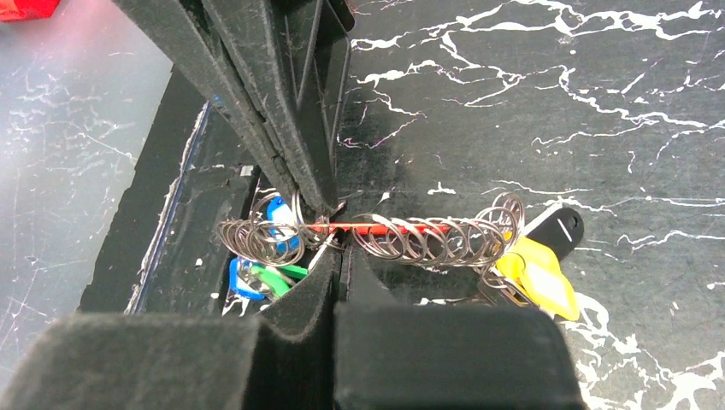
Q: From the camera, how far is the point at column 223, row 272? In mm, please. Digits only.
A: 251
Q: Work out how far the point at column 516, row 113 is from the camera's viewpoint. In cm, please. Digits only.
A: 23.0
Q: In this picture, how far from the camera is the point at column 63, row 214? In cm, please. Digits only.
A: 32.0
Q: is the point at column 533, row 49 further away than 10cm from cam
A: yes
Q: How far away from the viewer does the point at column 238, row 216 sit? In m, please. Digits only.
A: 0.266
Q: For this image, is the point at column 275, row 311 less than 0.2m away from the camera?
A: yes
